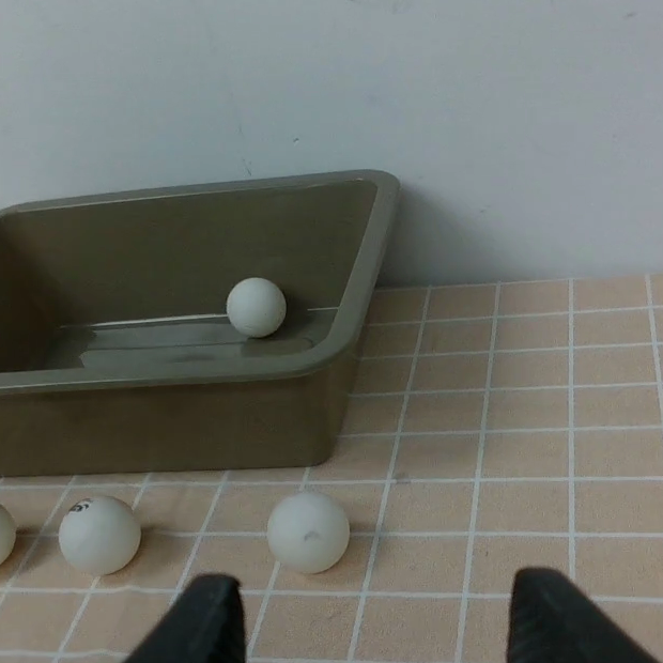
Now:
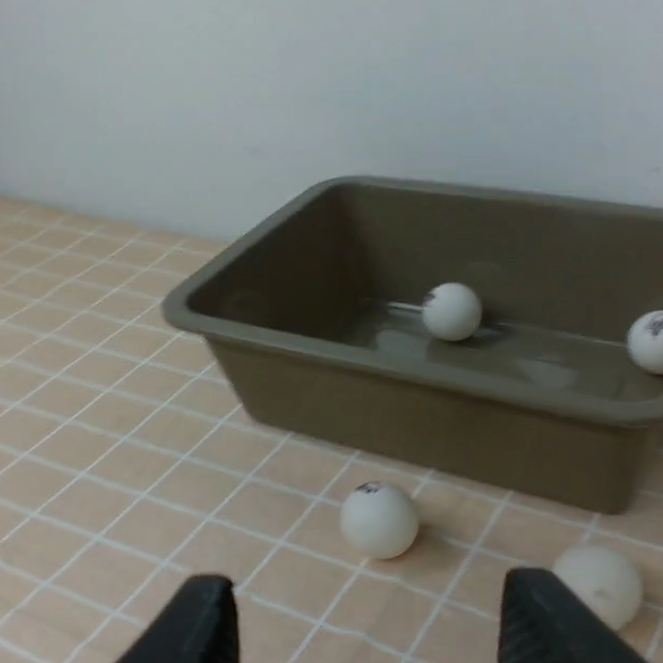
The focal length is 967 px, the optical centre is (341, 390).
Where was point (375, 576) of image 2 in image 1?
[108, 592]
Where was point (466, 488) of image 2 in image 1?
[183, 480]
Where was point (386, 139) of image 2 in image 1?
[31, 167]
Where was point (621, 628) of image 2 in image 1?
[337, 562]
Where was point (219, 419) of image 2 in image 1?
out of view
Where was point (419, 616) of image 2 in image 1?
[156, 614]
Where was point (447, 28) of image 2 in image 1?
[53, 47]
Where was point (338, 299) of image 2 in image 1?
[27, 336]
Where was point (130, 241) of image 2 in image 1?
out of view
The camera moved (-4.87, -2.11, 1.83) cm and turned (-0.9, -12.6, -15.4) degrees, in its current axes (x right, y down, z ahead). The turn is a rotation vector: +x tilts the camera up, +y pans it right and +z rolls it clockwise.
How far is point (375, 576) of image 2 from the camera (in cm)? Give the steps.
Same point in image 1: (108, 592)
Lens distortion: small
Corrected for the turn = (108, 592) rotated by (0.9, 12.6, 15.4) degrees = (282, 531)
Parallax in x = 282 - 375 = -93 px
Pixels from centre = 282 - 341 = -59 px
Depth = (focal length * move right - pixels from centre * move ahead) / parallax = (967 * (-4.87) - (-59) * 1.83) / (-93) = (-4709.29 - (-107.97)) / (-93) = -4601.32 / (-93) = 49.5 cm
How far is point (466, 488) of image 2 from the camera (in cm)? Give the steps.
Same point in image 1: (183, 480)
Lens distortion: small
Corrected for the turn = (183, 480) rotated by (0.9, 12.6, 15.4) degrees = (379, 447)
Parallax in x = 379 - 466 = -87 px
Pixels from centre = 379 - 341 = 38 px
Depth = (focal length * move right - pixels from centre * move ahead) / parallax = (967 * (-4.87) - 38 * 1.83) / (-87) = (-4709.29 - 69.54) / (-87) = -4778.83 / (-87) = 54.9 cm
